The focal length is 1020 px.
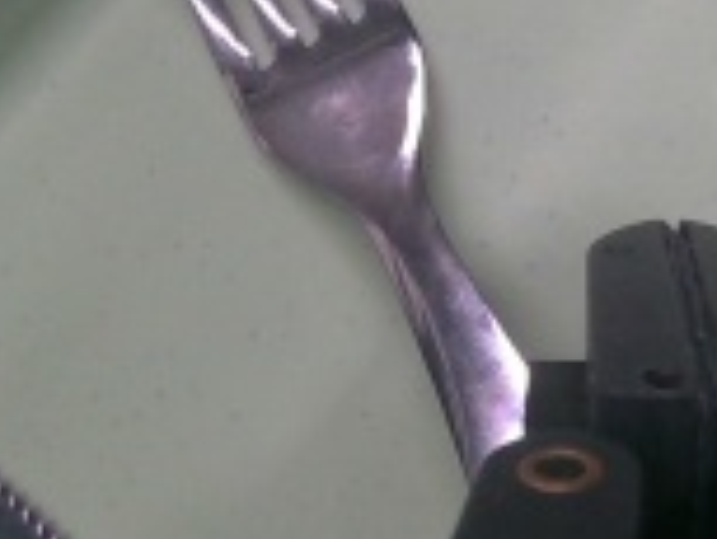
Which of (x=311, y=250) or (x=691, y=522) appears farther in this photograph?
(x=311, y=250)

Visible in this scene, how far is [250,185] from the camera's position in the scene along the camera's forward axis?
132mm

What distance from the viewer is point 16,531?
0.13 metres

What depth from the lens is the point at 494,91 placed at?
0.13 m

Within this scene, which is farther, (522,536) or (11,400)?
(11,400)

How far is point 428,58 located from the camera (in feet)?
0.43

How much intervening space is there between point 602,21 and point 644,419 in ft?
0.23

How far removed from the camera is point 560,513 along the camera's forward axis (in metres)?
0.07

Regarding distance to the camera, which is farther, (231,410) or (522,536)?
(231,410)

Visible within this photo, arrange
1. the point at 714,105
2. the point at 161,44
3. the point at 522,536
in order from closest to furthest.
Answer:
the point at 522,536 < the point at 714,105 < the point at 161,44

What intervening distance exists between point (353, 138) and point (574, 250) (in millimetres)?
31

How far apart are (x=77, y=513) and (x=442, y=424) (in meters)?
0.04

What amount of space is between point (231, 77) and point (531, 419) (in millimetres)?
72

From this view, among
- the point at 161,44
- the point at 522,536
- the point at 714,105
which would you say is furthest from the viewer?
the point at 161,44

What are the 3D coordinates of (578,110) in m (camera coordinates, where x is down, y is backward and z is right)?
(-0.020, -0.124, 0.028)

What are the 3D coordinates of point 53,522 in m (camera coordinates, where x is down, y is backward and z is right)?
(0.029, -0.128, -0.034)

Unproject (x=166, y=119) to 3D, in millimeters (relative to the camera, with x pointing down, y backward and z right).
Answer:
(-19, -138, -24)

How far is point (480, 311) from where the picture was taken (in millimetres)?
120

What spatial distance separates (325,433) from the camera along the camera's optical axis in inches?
4.80

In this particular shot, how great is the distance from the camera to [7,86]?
14.2 cm

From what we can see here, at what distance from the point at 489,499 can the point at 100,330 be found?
75 millimetres

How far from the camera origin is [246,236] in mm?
131

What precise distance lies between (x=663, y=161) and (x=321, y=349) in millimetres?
47
